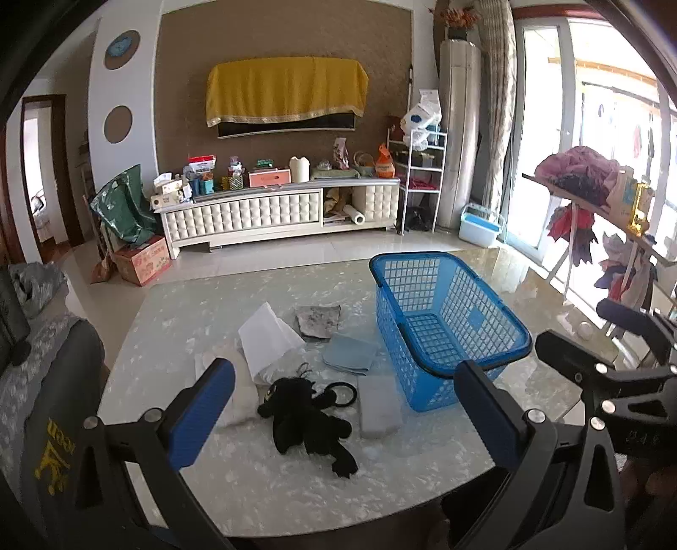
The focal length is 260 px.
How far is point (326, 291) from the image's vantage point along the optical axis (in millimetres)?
565

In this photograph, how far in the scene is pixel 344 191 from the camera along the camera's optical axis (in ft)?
6.313

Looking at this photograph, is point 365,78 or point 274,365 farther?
point 365,78

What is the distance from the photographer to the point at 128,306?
109.6 cm

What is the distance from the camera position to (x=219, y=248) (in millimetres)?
1635

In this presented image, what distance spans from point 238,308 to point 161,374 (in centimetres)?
21.2

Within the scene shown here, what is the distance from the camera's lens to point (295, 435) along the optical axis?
0.275m

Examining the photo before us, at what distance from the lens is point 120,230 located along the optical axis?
3.644 feet

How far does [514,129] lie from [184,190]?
2.441 meters

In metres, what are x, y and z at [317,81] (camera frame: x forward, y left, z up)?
(1.381, 0.164, 1.380)

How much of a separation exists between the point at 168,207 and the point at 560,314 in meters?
1.920

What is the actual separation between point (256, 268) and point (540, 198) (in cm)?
210.0

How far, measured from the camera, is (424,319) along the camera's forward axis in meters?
0.488

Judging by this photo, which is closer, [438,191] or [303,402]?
[303,402]

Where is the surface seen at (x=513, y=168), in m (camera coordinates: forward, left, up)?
(1.611, -1.394, 0.933)

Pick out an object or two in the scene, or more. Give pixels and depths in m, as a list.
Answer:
- mottled grey rag [320,322]: 0.472 m
- table [262,487]: 0.227 m
- black plush toy [309,419]: 0.274 m
- light blue cloth [349,358]: 0.402 m
- blue plastic basket [449,330]: 0.452 m
- cream towel [241,398]: 0.335 m

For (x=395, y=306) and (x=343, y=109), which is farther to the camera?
(x=343, y=109)

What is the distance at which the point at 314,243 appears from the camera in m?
1.712
